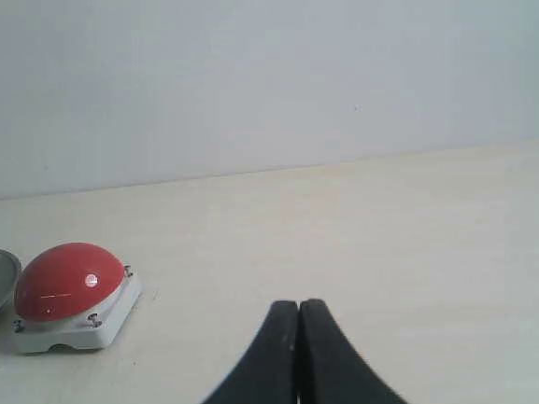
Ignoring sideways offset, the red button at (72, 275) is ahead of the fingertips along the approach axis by 24.5 cm.
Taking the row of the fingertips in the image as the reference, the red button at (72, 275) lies above it.
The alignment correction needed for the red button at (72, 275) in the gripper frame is 18.4 cm to the left and 11.6 cm down.
